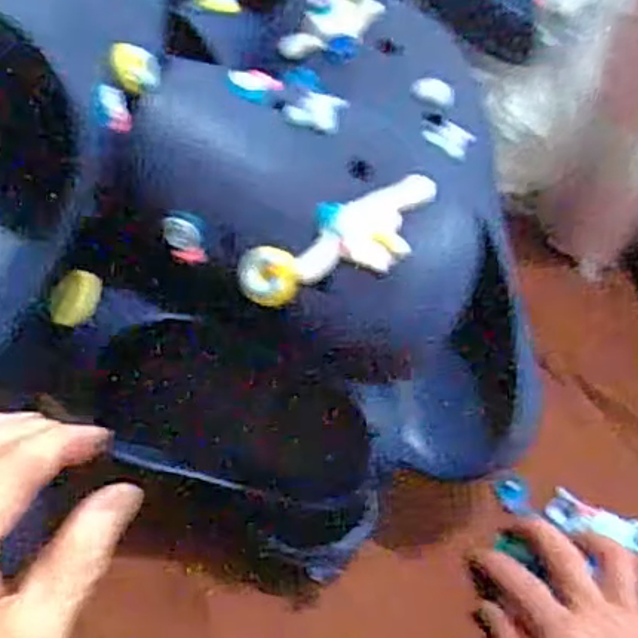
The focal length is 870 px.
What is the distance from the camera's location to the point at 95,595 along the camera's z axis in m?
0.459

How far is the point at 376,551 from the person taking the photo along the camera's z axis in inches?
19.31

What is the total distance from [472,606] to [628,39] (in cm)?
36.0

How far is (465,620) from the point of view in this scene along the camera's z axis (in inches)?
18.44

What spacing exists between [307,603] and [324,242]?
0.728 feet

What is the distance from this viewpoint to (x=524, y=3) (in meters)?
0.603

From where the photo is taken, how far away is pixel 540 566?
18.33 inches

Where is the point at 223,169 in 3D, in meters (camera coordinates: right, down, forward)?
(-0.045, -0.070, 0.411)

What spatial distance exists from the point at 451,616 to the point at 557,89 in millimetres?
369

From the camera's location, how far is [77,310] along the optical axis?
0.425 m

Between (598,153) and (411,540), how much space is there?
29.8 centimetres

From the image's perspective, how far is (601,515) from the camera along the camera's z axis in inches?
20.41

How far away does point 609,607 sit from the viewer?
0.442 m

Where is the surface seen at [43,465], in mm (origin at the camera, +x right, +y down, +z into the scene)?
(-88, 47, 275)

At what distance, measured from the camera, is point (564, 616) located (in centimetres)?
44.1

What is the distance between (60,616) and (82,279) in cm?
20.0

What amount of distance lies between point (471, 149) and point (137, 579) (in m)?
0.292

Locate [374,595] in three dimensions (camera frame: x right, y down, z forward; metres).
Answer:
(0.031, 0.154, 0.476)
